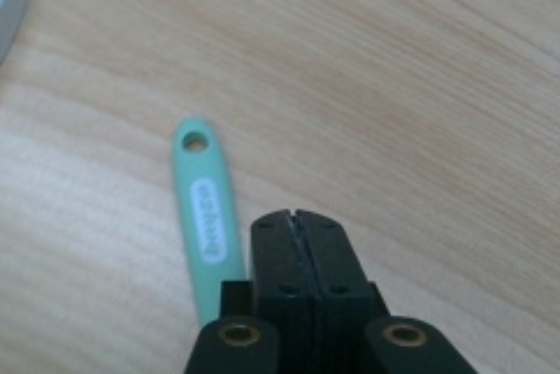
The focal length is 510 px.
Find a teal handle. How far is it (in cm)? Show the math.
Position in the image: (205, 193)
Opposite edges: (181, 224), (236, 214)
Apparent size = √((236 − 181)² + (224 − 214)²) = 56 px
Actual size ≈ 1.5 cm
Depth = focal length × actual size ÷ apparent size = 510 × 1.5 ÷ 56 = 13.7 cm
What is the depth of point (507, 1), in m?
0.172
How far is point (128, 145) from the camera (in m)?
0.150
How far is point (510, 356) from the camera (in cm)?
13.2
